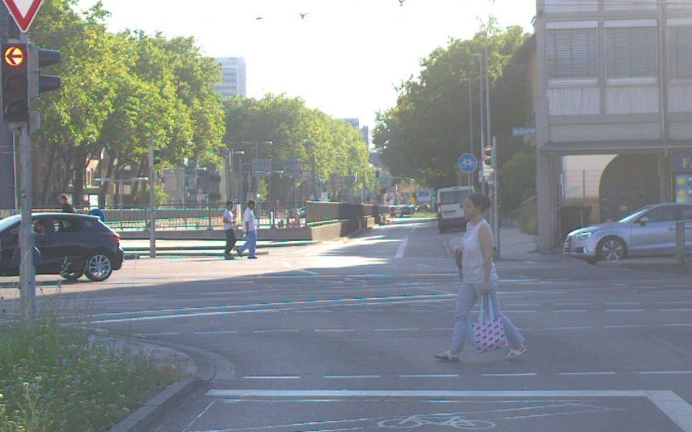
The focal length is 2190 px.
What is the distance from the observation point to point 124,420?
13.7 m

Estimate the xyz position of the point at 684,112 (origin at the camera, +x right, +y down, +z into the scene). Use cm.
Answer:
(1010, -306, 6527)

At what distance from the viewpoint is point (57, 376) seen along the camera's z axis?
1476 cm

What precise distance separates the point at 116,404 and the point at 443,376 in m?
5.46

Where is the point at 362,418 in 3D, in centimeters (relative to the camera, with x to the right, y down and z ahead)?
(12, 143, 1554)

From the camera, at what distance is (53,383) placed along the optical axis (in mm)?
14288

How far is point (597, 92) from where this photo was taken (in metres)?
65.6

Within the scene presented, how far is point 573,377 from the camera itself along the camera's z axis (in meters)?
19.1

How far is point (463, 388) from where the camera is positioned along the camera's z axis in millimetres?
17952

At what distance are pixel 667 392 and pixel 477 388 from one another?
5.05ft

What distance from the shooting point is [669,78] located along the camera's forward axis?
214 ft

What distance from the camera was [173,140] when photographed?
6384 centimetres

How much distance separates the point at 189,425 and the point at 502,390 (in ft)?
12.3

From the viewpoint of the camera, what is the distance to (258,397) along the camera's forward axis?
17.1 m

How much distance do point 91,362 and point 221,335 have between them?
9536mm

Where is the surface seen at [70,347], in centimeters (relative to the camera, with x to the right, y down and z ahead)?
(-201, 95, 1593)
